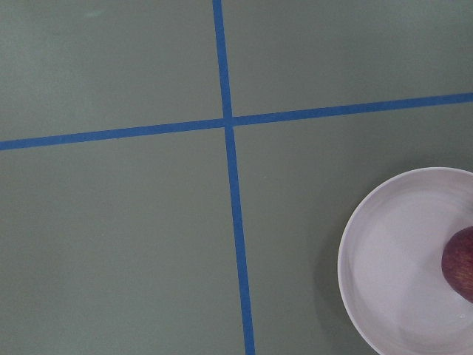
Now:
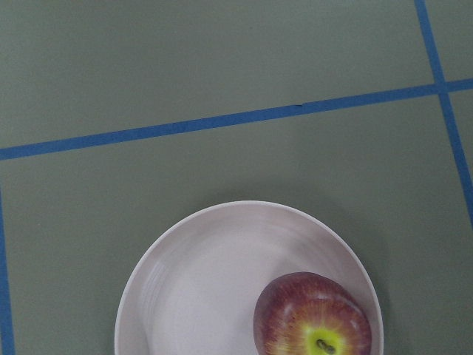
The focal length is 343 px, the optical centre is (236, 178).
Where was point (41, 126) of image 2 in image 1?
[266, 101]
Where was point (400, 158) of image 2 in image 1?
out of view
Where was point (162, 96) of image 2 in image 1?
[361, 81]
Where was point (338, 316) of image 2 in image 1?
out of view
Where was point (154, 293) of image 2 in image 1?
[358, 235]
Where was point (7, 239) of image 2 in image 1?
[240, 187]
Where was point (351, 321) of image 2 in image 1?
out of view
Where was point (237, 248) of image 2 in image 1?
[422, 205]
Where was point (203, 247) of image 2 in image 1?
[395, 202]
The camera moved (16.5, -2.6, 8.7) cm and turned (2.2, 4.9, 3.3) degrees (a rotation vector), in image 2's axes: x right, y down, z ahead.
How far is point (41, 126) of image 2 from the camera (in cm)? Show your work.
In image 1: (266, 101)
Lens distortion: small
Corrected for the turn = (266, 101) rotated by (-2.2, -4.9, -3.3) degrees = (232, 114)
Disparity in x = 232 - 41 = 191 px
Pixels from centre = 232 - 236 = -4 px
Depth = (focal length × move right - pixels from centre × move ahead) / disparity = (343 × 16.5 - (-4) × 8.7) / 191 = (5659.5 - (-34.8)) / 191 = 5694.3 / 191 = 29.8 cm
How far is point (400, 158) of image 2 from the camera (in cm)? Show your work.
In image 1: out of view, so can't triangulate
Depth by eye ≈ 30.6 cm
